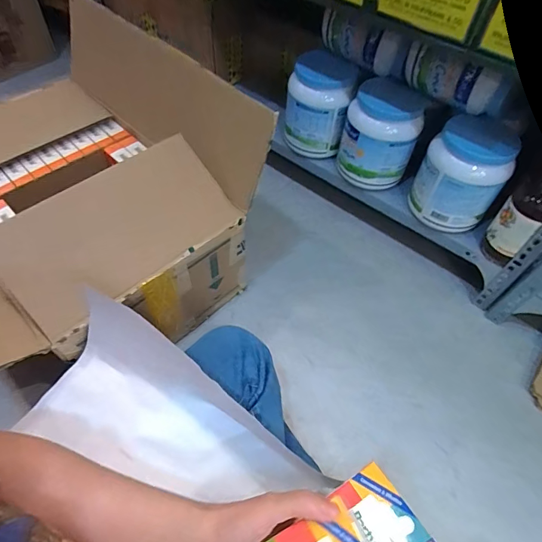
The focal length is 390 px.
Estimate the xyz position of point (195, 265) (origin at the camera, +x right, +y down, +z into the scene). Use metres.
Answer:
(-0.117, -0.008, 0.609)

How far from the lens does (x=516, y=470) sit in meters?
0.623

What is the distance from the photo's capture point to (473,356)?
28.95 inches

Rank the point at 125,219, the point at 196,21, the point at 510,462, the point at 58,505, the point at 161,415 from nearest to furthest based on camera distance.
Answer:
the point at 58,505 → the point at 161,415 → the point at 125,219 → the point at 510,462 → the point at 196,21

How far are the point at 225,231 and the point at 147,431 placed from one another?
30.1 centimetres

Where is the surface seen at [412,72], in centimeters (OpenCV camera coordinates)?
(24.8, -34.8, 68.8)

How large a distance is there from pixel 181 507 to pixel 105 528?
5.7 centimetres

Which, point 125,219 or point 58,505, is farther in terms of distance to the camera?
point 125,219

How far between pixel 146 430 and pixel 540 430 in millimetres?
634

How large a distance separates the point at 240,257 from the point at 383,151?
0.331 m

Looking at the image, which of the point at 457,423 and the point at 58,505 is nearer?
the point at 58,505

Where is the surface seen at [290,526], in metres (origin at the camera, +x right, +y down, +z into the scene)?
(0.015, 0.193, 0.297)

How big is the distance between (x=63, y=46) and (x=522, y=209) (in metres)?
1.273

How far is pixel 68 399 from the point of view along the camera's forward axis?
50.2 centimetres

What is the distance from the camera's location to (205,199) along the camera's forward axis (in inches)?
23.79

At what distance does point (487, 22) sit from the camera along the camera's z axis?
0.468 meters

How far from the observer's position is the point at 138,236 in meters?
0.566

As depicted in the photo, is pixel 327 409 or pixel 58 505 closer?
pixel 58 505

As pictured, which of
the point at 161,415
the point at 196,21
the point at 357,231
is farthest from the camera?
the point at 196,21

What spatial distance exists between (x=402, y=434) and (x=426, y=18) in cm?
61.8

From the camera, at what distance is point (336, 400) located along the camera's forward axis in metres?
0.680

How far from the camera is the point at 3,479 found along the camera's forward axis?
30.5cm

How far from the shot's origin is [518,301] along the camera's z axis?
2.357 ft
